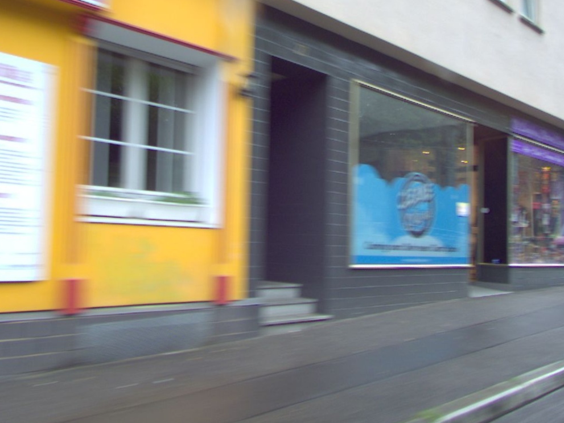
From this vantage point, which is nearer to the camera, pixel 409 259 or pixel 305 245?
pixel 305 245

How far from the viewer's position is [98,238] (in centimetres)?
475

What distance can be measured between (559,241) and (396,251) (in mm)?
6937

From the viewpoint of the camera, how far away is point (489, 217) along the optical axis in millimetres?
11274

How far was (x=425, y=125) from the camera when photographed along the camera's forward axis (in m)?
10.2

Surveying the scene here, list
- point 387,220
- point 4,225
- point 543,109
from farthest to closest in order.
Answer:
point 543,109 > point 387,220 > point 4,225

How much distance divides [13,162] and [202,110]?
2.29 metres

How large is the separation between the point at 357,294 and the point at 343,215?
1.02m

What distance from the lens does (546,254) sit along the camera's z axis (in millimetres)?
13212

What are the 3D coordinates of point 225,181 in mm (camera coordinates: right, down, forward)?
(-582, -295, 5736)

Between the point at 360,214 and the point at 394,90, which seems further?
the point at 394,90

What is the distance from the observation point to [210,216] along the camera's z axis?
586 cm

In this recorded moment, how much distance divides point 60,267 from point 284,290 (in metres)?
3.27

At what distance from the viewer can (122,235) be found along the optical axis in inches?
194

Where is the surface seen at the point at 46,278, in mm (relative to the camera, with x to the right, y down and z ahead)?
(-1910, 523, 4401)

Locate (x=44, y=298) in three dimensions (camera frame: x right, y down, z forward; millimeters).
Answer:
(-1928, 678, 4384)

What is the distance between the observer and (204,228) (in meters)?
5.59

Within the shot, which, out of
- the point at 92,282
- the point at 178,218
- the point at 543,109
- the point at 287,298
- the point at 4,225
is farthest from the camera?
the point at 543,109

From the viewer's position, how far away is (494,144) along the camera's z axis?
11313 millimetres

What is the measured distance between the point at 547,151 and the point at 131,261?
984 cm

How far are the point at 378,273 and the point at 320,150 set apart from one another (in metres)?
1.79

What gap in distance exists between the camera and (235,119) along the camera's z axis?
594 cm

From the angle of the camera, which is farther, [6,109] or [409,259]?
[409,259]
